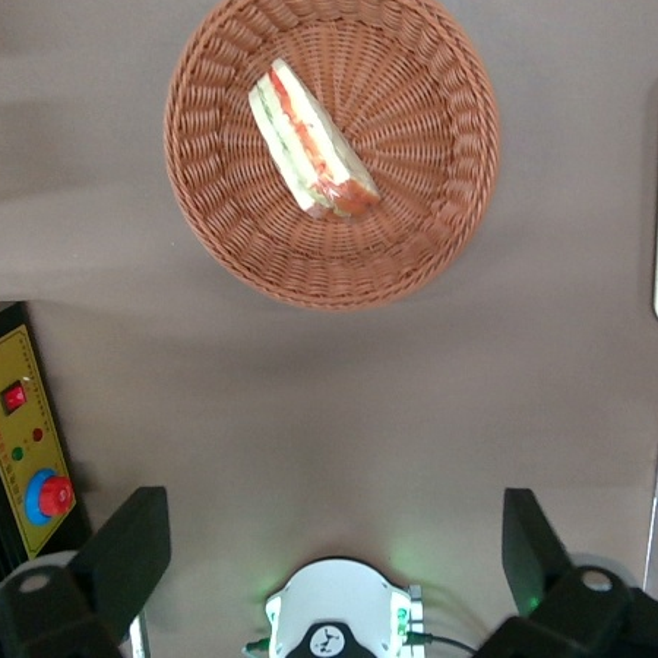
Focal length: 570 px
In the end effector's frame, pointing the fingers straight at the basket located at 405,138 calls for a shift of 36 millimetres to the right and 154 millimetres up.
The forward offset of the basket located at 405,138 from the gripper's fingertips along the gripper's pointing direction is 395 millimetres.
